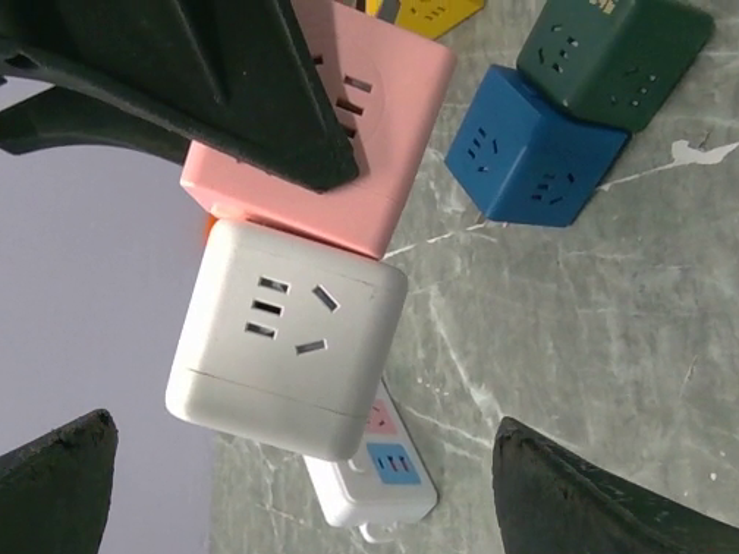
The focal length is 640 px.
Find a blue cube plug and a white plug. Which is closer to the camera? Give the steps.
Blue cube plug: pixel (531, 160), depth ≈ 31.1 cm
White plug: pixel (293, 307), depth ≈ 17.0 cm
Comparison: 17.0 < 31.1
Closer to the camera: white plug
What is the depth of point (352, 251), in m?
0.173
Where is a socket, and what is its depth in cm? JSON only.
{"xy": [384, 69], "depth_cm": 16.6}
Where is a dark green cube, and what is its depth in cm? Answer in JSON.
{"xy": [609, 52], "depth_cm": 28.1}
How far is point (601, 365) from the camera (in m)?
0.334
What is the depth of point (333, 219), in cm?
16.9
